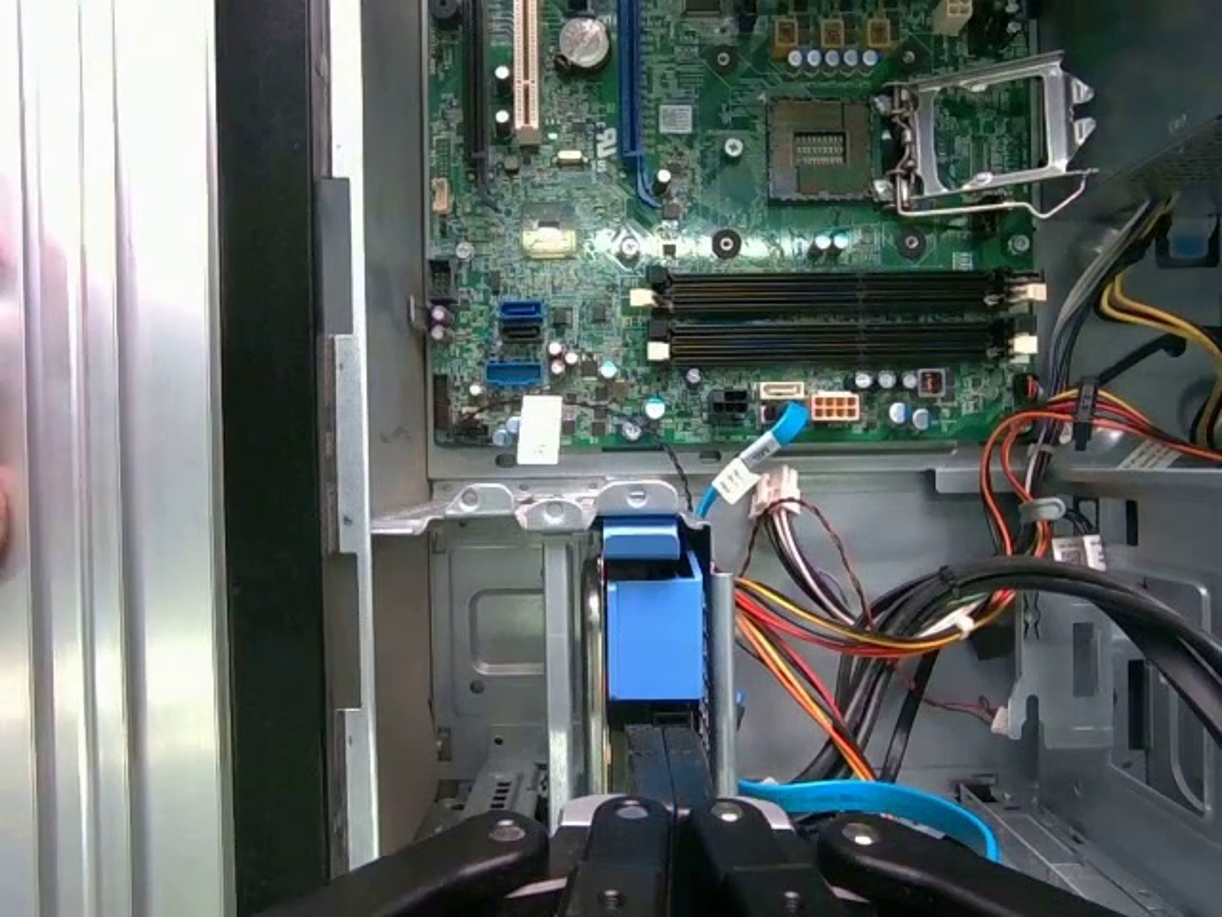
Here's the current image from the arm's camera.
Express, in the camera's frame, the shift needed to bring the processor chip at pixel <821, 161> to the location of the motherboard at pixel <673, 247>: left/right, up/down, forward/back. In cm, please. Roughly is fine.
6 to the left; 4 down; 0 back

In the robot's view, is the processor chip narrower than 6 cm? Return a boolean.
True

